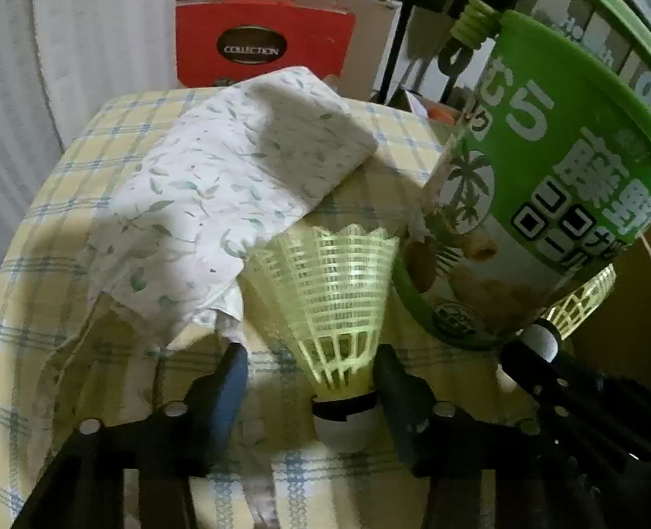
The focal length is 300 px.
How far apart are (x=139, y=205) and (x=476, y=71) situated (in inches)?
45.91

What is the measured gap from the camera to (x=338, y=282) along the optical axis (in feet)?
0.349

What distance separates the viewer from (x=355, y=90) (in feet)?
1.913

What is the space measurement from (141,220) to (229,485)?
0.377 ft

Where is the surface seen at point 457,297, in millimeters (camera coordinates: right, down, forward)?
(60, 15, 128)

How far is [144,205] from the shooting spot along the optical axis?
0.115 metres

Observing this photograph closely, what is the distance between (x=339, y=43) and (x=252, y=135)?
389 millimetres

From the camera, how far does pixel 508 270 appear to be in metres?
0.102

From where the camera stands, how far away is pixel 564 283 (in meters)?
0.094

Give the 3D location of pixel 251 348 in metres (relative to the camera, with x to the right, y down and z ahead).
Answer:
(-0.032, 0.037, 0.128)

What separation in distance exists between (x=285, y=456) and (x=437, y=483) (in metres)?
0.075

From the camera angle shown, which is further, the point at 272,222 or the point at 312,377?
the point at 272,222

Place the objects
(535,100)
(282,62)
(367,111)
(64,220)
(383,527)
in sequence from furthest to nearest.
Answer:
(282,62)
(367,111)
(64,220)
(383,527)
(535,100)

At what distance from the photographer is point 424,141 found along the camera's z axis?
266 mm

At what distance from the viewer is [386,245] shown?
0.112m

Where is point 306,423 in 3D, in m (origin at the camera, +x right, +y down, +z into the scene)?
(-0.007, 0.066, 0.115)

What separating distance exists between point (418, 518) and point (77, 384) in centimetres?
16.7

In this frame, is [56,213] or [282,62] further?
[282,62]

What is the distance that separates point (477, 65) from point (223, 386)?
1.192 metres

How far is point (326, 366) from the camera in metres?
0.103

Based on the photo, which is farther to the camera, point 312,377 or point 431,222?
point 431,222

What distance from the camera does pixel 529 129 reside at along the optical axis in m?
0.072

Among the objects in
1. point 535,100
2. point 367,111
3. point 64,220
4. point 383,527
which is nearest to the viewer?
point 535,100
